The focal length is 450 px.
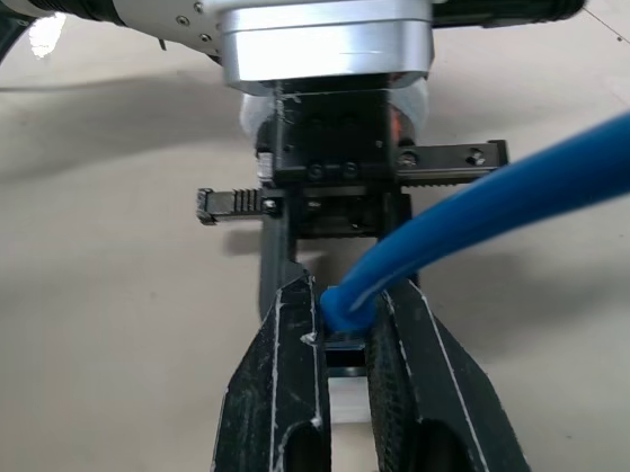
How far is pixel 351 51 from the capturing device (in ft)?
0.293

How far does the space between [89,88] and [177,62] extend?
0.179 ft

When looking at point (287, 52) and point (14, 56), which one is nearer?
point (287, 52)

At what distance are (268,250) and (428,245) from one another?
0.275 feet

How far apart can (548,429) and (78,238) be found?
18.5 cm

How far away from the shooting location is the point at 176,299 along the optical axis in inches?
6.35

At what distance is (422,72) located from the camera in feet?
0.311

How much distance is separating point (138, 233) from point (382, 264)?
146 millimetres

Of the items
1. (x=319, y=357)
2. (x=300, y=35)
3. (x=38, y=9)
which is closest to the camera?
(x=319, y=357)

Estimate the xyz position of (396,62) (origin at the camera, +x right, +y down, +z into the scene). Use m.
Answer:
(0.016, -0.035, 0.090)

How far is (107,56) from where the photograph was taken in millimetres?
279

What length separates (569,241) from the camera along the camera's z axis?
168 millimetres

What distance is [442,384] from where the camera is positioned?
6.3 centimetres

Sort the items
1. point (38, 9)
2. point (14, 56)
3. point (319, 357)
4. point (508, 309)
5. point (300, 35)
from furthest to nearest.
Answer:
point (14, 56)
point (38, 9)
point (508, 309)
point (300, 35)
point (319, 357)

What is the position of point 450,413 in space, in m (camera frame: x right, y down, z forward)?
(0.018, 0.024, 0.059)

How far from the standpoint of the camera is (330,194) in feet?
0.434

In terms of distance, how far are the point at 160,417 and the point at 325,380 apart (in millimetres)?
91

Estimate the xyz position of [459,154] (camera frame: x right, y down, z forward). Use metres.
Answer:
(0.046, -0.026, 0.142)

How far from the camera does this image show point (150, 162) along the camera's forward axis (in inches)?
8.43

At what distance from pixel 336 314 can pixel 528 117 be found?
18.3 centimetres

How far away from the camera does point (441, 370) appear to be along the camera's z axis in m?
0.065

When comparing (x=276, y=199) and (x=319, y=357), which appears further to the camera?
(x=276, y=199)

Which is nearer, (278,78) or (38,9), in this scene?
(278,78)
